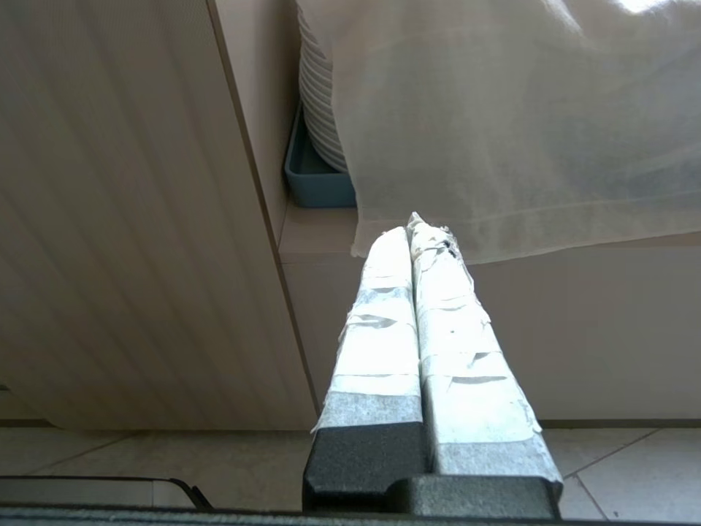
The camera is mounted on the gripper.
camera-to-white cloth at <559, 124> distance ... 0.390 m.
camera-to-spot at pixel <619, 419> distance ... 0.686 m.
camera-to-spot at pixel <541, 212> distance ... 0.418 m.
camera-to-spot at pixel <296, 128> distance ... 0.496 m.
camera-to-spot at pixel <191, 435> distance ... 0.757 m.
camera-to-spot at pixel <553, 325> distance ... 0.506 m.
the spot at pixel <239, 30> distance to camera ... 0.323 m.
